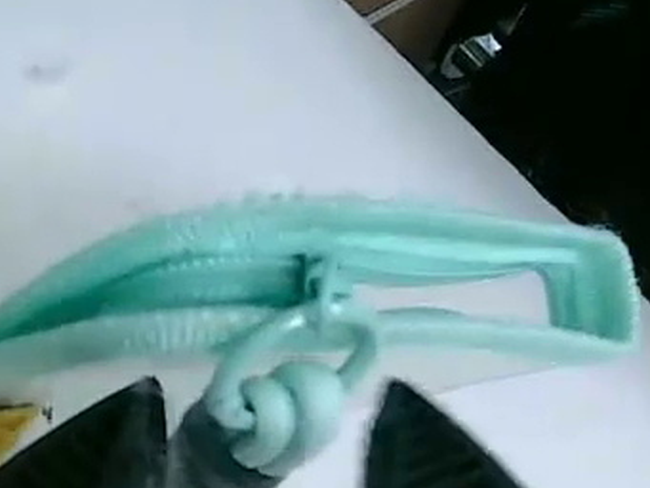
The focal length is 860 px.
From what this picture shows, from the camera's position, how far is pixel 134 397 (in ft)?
0.41

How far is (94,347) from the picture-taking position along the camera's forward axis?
12.7 centimetres

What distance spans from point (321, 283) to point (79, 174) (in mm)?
302

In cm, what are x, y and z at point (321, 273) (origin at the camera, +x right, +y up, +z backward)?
(-0.1, -0.5, -13.5)

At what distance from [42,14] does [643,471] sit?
1.280 feet

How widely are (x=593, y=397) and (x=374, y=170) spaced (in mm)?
165

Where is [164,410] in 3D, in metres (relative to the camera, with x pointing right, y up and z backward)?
(-0.024, -0.025, -0.129)

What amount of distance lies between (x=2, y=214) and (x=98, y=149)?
67 millimetres

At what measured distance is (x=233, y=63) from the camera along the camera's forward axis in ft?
1.65

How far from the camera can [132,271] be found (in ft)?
0.43

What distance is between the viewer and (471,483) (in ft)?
0.36

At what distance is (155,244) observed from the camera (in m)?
0.13

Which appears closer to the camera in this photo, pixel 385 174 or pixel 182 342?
pixel 182 342

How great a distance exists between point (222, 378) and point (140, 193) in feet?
1.00

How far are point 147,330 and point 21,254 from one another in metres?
0.27

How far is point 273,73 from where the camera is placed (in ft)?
1.68

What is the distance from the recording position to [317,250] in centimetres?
13.6

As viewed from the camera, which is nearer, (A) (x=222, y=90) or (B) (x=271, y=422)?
(B) (x=271, y=422)

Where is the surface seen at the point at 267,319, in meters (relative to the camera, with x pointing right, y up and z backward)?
(-0.009, -0.011, -0.131)

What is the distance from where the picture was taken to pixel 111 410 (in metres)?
0.12

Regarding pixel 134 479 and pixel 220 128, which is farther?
pixel 220 128
